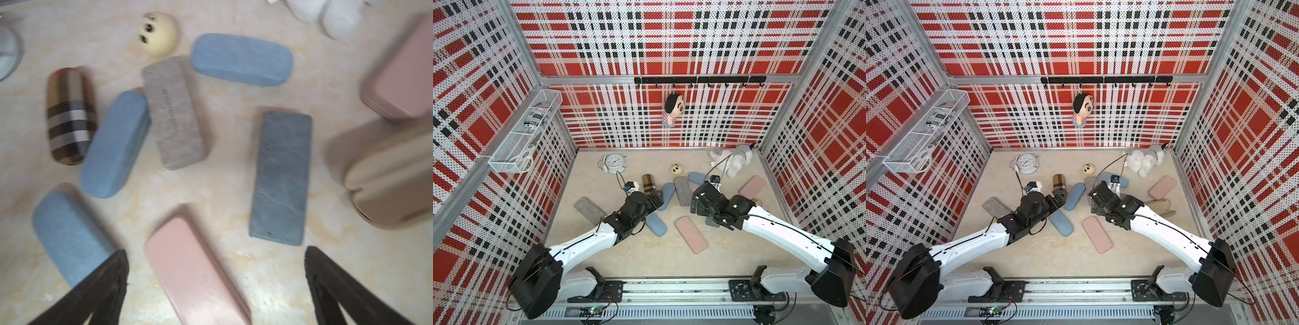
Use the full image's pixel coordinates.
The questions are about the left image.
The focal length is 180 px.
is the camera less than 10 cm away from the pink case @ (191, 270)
No.
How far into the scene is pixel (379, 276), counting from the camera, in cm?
Approx. 23.9 cm.
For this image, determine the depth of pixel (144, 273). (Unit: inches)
Approx. 10.5 in.
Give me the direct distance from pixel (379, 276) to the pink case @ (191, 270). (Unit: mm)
Approx. 242 mm.
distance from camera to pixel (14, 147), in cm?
Approx. 33.8 cm.
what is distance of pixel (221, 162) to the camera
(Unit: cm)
Approx. 29.0 cm.
